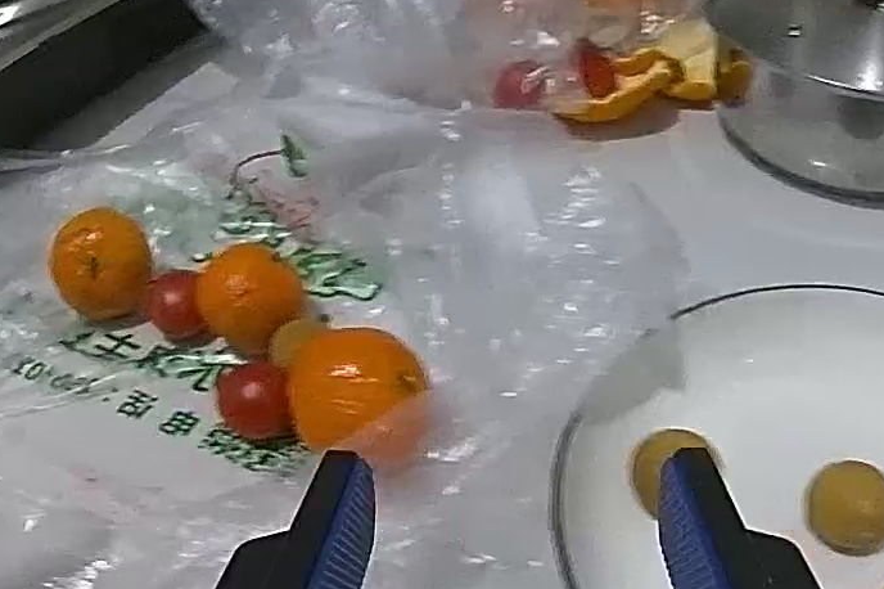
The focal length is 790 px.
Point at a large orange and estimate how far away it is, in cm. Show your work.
Location: (252, 292)
Edges: (212, 331), (282, 259)
Size in pixels = sqrt((282 - 212)^2 + (331 - 259)^2) = 100 px
Physical size ≈ 3.7 cm
Distance from the camera = focal length * physical size / size in pixels = 790 * 3.7 / 100 = 29.2 cm
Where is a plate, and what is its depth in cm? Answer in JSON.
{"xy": [794, 380], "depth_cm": 25.7}
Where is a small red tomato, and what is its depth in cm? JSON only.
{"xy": [252, 396], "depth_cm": 24.3}
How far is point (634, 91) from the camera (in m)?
0.400
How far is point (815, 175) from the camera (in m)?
0.363
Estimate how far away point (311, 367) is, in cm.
22.9
